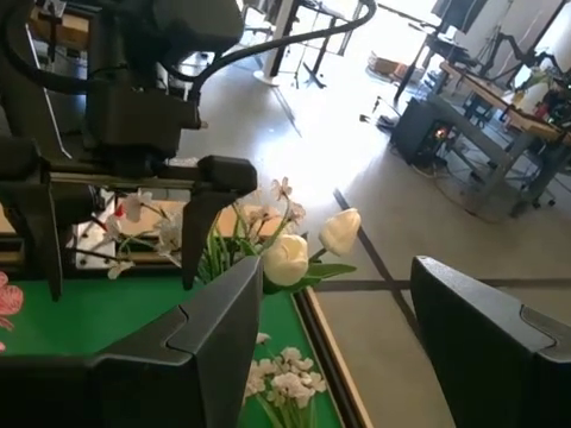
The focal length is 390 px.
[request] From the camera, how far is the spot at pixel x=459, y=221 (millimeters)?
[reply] The depth is 2951 millimeters.
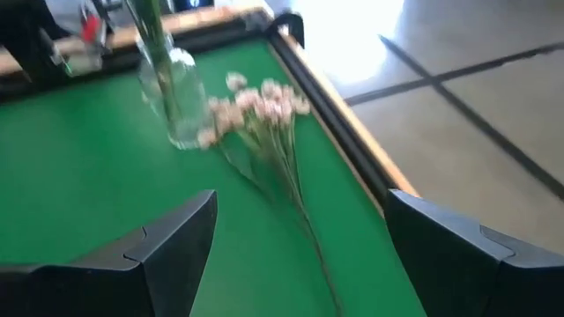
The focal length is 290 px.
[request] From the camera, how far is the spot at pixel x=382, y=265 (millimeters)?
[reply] The depth is 243 millimeters.
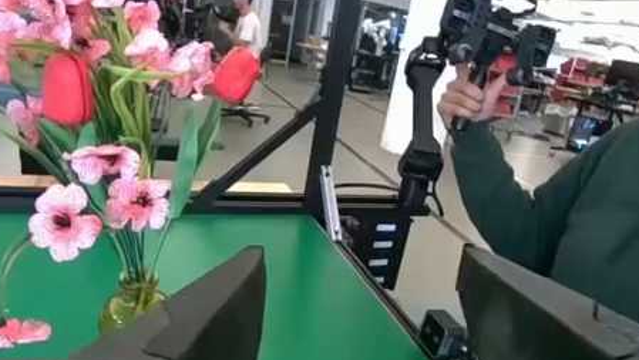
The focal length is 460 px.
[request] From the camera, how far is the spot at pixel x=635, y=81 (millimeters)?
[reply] The depth is 4557 millimeters.
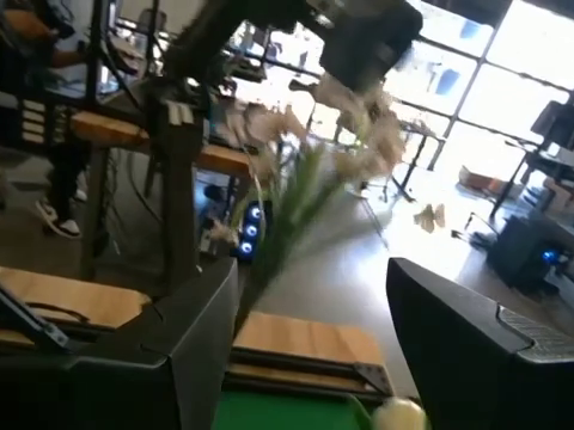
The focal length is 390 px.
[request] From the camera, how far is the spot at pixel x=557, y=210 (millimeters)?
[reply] The depth is 3347 millimeters.
